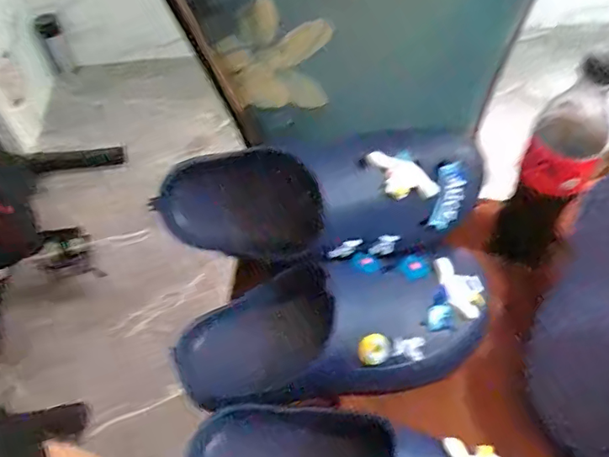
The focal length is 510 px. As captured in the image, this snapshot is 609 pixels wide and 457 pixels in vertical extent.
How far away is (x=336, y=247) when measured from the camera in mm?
453

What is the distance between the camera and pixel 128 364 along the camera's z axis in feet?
3.62

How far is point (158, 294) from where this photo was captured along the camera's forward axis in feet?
4.15

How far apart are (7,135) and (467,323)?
49.86 inches

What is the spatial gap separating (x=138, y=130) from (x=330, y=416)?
1.34 m

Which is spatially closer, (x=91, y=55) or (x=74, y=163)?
(x=74, y=163)

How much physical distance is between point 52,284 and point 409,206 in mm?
1069

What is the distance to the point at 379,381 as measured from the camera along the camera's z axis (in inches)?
17.51

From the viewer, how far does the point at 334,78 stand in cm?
51.3

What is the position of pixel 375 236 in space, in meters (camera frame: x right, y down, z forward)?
(0.064, 0.007, 0.464)

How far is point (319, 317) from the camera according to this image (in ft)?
1.47

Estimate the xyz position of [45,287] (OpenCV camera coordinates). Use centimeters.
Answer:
(-60.9, 13.7, 125.5)

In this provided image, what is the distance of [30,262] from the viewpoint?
125.8 cm

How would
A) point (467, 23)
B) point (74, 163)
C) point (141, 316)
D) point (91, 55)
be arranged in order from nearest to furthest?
1. point (467, 23)
2. point (141, 316)
3. point (74, 163)
4. point (91, 55)

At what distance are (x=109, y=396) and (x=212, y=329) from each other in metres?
0.72

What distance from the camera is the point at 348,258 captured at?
0.46 meters

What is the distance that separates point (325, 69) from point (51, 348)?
2.927 feet

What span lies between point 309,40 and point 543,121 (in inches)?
8.81

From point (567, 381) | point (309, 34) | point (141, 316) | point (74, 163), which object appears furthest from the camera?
point (74, 163)

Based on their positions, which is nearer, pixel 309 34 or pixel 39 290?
pixel 309 34

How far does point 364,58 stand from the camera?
51.1 centimetres

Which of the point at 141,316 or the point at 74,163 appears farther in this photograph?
the point at 74,163

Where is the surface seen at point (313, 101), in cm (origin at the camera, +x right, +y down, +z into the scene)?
(0.9, -13.1, 52.3)
